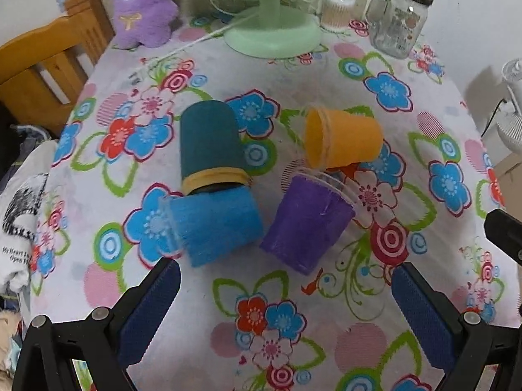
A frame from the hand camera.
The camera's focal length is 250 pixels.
Q: Relative to the orange cup at x=340, y=138, is steering to the right a move toward or away from it?
A: Toward.
Q: Would the test x < width / 2 evaluate to true for the orange cup at x=340, y=138?
A: No.
